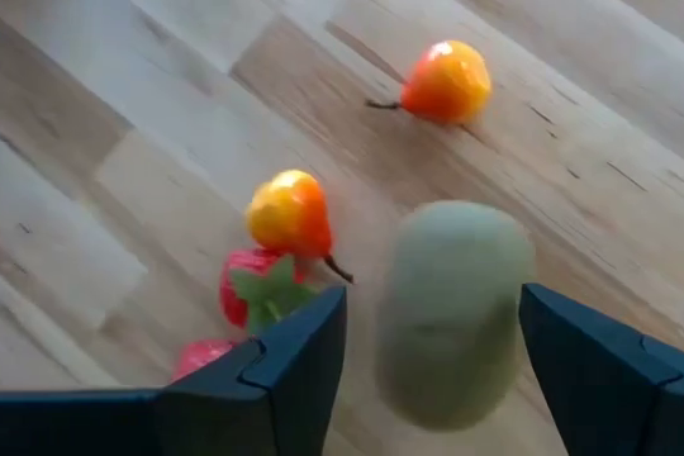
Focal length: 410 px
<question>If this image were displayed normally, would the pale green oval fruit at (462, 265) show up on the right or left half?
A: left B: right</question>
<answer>B</answer>
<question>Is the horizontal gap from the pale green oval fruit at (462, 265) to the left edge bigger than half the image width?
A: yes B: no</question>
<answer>A</answer>
